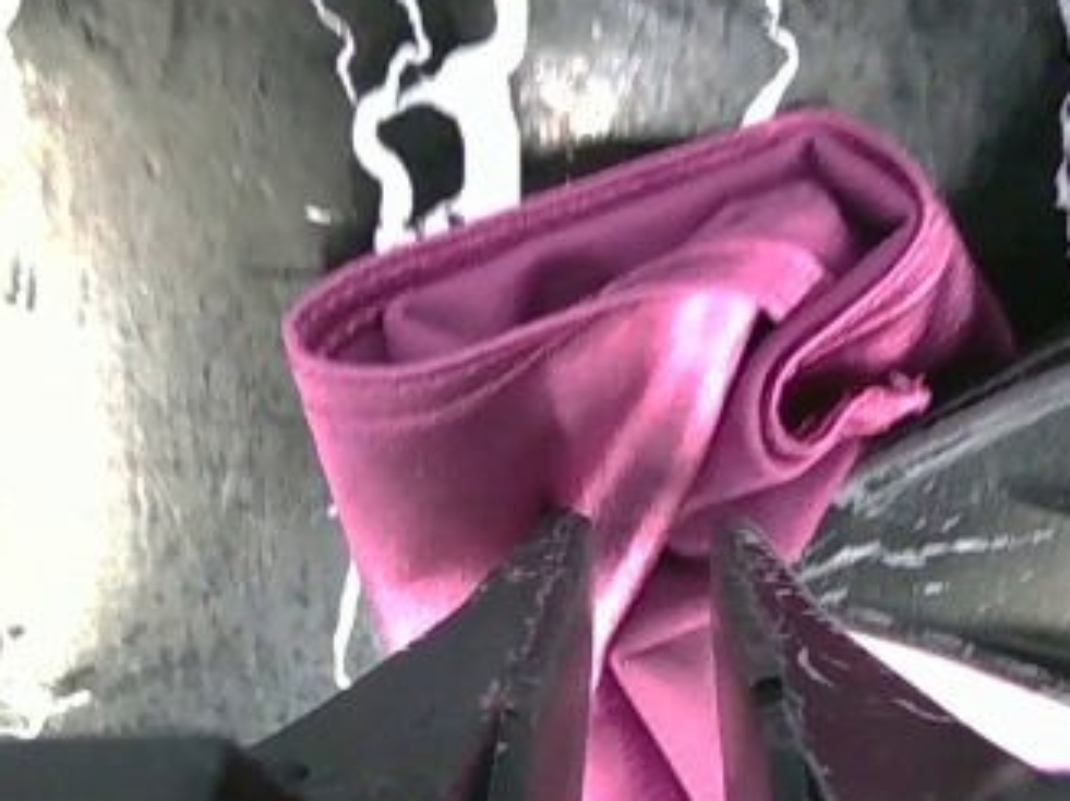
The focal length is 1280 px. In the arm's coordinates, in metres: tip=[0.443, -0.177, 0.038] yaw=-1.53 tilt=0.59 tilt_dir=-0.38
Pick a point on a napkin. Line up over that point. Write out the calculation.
Napkin: at (610, 357)
Where the gripper would land: (654, 541)
Gap right in the picture: about -0.006 m
Gap up in the picture: about 0.024 m
Picture right, in the arm's axes = (cos(yaw), sin(yaw)) = (cos(-1.53), sin(-1.53)) = (0.041, -0.999)
Picture up, in the arm's axes = (-sin(yaw), cos(yaw)) = (0.999, 0.041)
Move = gap right * picture right + gap up * picture up = -0.006 * (0.041, -0.999) + 0.024 * (0.999, 0.041) = (0.024, 0.007) m
New position = tip + move = (0.443, -0.177) + (0.024, 0.007) = (0.467, -0.170) m
Length of the move = sqrt(0.024^2 + 0.007^2) = 0.025 m
Lined up already (within 0.02 m)? 0.025 >= 0.02, so no
